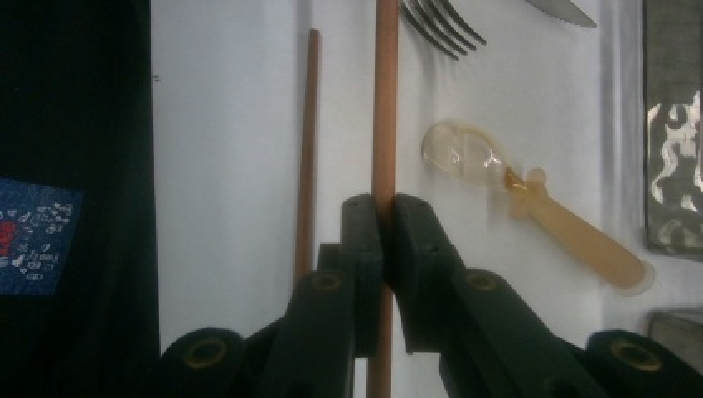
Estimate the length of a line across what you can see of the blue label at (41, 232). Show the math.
Physical span ~ 5.0 cm
Endpoints: (41, 186), (41, 294)
Apparent span = 294 - 186 = 108 px
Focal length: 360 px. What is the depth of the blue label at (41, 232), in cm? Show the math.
Distance = focal length * physical span / apparent span = 360 * 5.0 / 108 = 16.7 cm
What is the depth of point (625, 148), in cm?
18.7
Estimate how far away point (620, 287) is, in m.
0.177
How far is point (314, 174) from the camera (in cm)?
16.4
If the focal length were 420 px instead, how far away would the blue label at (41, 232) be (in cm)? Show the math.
Distance = focal length * physical span / apparent span = 420 * 5.0 / 108 = 19.4 cm
